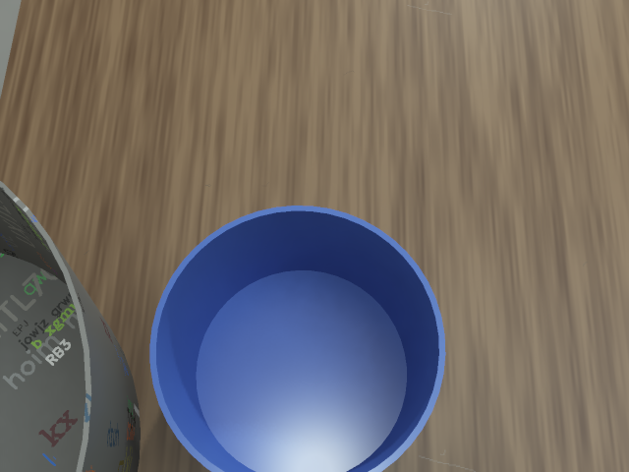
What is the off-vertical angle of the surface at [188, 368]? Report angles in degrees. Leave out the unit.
7

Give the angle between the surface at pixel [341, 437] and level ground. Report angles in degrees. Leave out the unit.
0

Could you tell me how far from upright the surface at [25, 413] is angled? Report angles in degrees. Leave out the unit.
90

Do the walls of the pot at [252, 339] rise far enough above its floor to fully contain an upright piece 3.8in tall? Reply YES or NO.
NO.

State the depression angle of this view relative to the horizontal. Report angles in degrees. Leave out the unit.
69

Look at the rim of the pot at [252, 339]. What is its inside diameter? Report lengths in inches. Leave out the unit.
3.8

